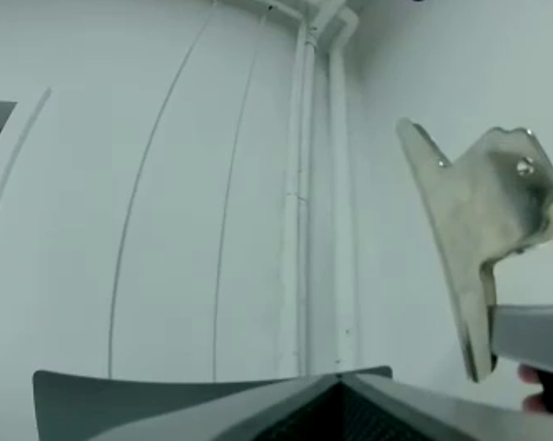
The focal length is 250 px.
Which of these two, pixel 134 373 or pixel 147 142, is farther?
pixel 147 142

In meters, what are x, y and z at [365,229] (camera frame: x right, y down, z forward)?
(0.356, 0.033, 0.975)

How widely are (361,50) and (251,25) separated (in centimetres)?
78.4

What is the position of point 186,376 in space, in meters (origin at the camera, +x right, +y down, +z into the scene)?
(-0.271, 0.430, 0.633)

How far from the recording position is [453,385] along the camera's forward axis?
503 millimetres

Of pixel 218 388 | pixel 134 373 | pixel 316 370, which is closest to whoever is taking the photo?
pixel 218 388

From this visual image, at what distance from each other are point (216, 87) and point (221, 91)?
0.085ft

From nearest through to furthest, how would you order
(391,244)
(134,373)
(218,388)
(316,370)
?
(218,388), (134,373), (316,370), (391,244)

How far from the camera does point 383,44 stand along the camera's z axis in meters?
1.319

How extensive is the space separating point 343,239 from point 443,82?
2.525 ft

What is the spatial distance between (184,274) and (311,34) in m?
1.500

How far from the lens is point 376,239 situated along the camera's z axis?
96.9 centimetres

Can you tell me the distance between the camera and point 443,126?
0.787m

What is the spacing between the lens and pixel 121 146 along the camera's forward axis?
80.6 cm

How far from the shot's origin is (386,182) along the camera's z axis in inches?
39.45

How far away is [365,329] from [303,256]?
35.2 centimetres

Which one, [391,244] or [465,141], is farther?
[391,244]

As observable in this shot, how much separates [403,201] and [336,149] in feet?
1.212

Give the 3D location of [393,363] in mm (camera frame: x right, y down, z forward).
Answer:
(390, 493, 719)

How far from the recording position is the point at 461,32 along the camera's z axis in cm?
77.0

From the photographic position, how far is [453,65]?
2.594 feet

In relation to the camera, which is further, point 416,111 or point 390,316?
point 416,111

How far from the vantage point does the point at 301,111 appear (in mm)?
1062
